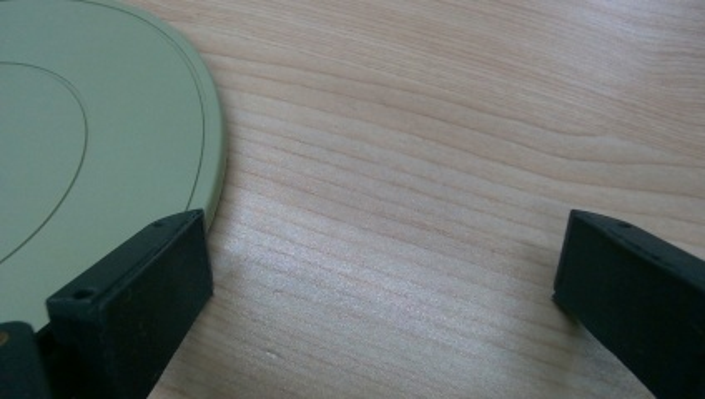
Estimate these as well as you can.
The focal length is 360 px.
> How much is the distance from the spot at (584, 77) to the spot at (604, 25)? I need it in millimetres. Digits only.
32
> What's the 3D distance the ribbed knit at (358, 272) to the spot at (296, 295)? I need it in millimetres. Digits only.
Not in view
> What's the camera's distance to the spot at (434, 73)? I need it in millimetres. Digits only.
131
